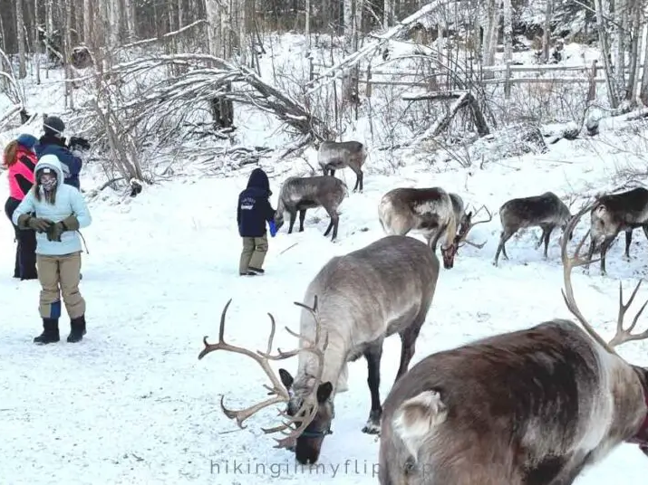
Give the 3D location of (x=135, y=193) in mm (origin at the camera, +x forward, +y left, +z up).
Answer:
(15237, 3852, 1012)

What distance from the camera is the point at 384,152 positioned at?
58.5 ft

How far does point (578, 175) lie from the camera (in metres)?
15.0

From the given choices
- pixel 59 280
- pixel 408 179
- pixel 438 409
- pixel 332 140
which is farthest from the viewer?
pixel 332 140

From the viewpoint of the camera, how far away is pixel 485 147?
16802 millimetres

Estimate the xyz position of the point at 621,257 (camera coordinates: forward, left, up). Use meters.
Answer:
(13.27, -5.46, -0.27)

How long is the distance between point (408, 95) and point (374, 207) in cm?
653

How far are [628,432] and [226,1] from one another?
61.0ft

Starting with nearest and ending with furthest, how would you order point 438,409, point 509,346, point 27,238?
point 438,409
point 509,346
point 27,238

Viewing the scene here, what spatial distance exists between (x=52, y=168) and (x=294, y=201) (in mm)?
6481

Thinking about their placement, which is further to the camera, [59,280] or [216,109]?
[216,109]

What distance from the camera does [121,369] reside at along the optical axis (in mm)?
6425

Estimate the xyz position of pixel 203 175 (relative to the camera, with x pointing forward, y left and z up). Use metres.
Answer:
(16.75, 2.72, 1.51)

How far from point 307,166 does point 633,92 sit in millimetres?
8631

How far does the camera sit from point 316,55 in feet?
102

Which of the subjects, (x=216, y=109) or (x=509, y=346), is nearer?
(x=509, y=346)

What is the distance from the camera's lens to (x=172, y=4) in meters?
36.4

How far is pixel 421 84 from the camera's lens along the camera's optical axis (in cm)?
1971

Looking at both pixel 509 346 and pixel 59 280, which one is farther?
pixel 59 280

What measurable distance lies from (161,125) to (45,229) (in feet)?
35.2

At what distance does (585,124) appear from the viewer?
17.1 m

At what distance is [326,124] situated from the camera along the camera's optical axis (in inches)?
723

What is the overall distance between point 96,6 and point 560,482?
596 inches
